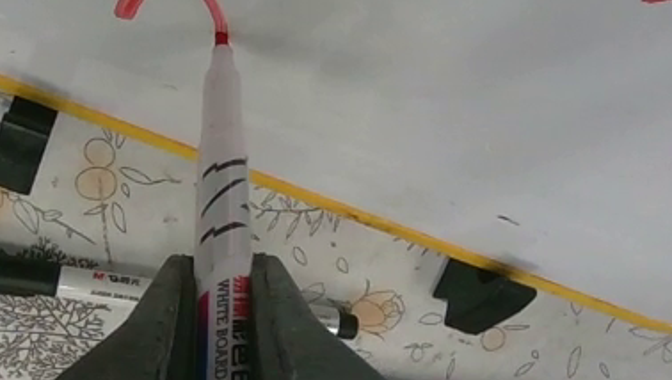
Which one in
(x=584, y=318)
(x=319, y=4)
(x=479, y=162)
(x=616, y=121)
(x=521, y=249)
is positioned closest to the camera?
(x=319, y=4)

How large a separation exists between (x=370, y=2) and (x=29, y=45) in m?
0.087

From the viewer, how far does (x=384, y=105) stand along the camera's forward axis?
18.8 centimetres

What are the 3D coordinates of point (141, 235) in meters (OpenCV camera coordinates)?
(-0.063, 0.015, 0.242)

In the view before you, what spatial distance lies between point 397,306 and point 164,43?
0.136m

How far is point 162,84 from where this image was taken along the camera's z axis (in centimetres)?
19.1

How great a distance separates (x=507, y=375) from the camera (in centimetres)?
29.3

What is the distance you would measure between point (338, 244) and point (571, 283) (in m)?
0.074

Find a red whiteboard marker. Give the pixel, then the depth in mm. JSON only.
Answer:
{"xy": [221, 171], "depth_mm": 141}

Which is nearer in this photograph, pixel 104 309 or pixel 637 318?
pixel 104 309

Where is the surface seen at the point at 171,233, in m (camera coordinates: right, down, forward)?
(-0.054, 0.014, 0.245)

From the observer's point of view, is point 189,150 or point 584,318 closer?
point 189,150

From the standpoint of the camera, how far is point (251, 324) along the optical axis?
0.395ft

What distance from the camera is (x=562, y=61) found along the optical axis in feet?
0.547

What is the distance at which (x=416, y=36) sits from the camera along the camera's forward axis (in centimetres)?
16.5

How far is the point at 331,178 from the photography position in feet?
0.721

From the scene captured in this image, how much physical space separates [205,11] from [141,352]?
9.5 centimetres

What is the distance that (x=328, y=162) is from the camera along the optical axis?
0.697 feet
